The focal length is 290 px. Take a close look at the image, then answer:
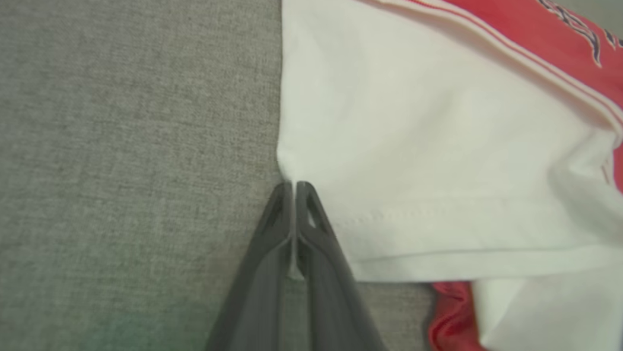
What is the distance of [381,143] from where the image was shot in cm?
11.5

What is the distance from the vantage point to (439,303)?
0.336ft

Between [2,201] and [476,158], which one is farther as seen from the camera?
[476,158]

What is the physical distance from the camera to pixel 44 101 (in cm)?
8.2

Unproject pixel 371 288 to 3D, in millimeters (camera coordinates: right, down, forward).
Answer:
(20, 38, 98)

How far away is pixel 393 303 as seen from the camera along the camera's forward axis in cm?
9.9

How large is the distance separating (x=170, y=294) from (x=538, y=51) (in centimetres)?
18.8

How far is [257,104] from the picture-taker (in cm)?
10.6

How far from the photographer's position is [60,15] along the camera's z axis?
0.09 metres

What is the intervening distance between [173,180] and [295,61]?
2.69 inches

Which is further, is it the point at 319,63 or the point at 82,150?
the point at 319,63

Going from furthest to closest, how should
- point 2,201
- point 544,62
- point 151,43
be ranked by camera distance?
point 544,62 > point 151,43 > point 2,201

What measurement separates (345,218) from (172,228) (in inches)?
2.15

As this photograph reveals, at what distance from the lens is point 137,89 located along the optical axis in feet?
0.30

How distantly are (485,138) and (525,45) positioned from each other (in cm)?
6.1

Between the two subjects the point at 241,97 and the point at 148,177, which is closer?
the point at 148,177

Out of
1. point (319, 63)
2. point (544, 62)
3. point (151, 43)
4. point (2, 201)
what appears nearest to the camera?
point (2, 201)

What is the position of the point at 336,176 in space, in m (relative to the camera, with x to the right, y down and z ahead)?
(0.009, 0.000, 0.106)

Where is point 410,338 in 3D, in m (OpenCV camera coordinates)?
(0.032, 0.053, 0.097)

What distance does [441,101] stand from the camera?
126mm

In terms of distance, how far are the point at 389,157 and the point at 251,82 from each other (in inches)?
2.35

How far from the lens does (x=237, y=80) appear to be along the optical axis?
107mm

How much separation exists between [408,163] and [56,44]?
5.22 inches
